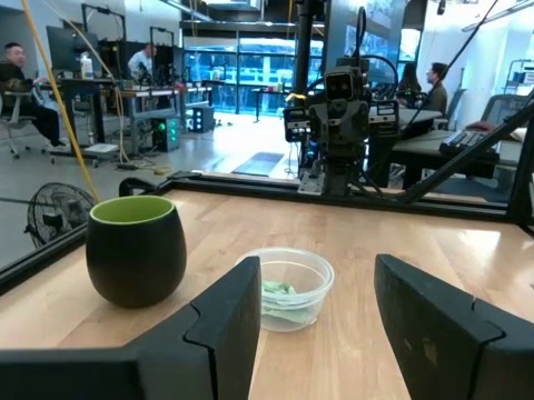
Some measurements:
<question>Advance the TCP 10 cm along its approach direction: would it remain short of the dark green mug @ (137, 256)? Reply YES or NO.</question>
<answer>YES</answer>
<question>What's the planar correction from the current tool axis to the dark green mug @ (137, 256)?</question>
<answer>The gripper should go 6.1 in to the left and 4.5 in down.</answer>
